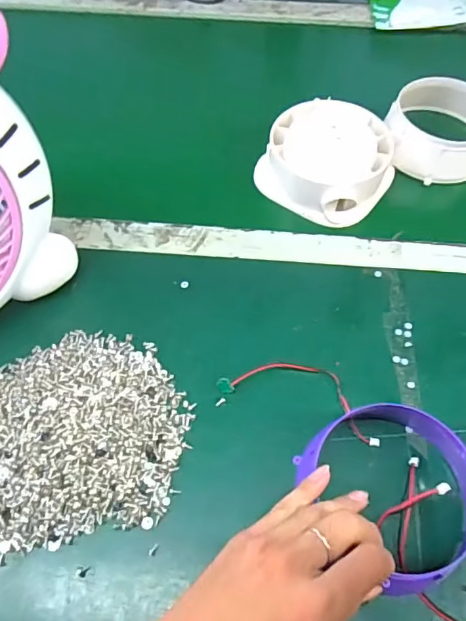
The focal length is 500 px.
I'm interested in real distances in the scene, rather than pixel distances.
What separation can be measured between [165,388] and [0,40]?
10.92 inches

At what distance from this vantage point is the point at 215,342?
0.448 m

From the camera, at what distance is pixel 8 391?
412 mm

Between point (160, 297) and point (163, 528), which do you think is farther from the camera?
point (160, 297)

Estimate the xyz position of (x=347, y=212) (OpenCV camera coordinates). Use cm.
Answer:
(12.1, -10.3, 52.4)

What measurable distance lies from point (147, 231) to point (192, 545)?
30.1 centimetres

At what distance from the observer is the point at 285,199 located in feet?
1.772

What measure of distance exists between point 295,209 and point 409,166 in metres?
0.136

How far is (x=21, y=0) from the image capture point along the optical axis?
0.736m

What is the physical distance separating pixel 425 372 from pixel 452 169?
0.246m

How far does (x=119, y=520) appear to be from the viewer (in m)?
0.366

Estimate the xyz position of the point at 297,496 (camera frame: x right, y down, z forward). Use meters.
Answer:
(0.042, 0.119, 0.319)

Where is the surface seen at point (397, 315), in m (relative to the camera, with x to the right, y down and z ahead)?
(0.153, 0.005, 0.462)

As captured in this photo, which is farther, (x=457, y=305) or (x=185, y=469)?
(x=457, y=305)

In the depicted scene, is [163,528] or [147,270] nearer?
[163,528]

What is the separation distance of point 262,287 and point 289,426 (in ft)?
0.449

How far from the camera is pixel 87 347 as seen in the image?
1.438ft

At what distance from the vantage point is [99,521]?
0.366 meters

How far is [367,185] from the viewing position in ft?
1.691

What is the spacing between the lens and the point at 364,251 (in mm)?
501

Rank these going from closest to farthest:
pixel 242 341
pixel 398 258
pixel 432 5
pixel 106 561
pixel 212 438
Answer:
pixel 106 561, pixel 212 438, pixel 242 341, pixel 398 258, pixel 432 5

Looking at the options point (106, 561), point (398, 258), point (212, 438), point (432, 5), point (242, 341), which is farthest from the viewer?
point (432, 5)

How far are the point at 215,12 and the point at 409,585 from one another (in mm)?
739
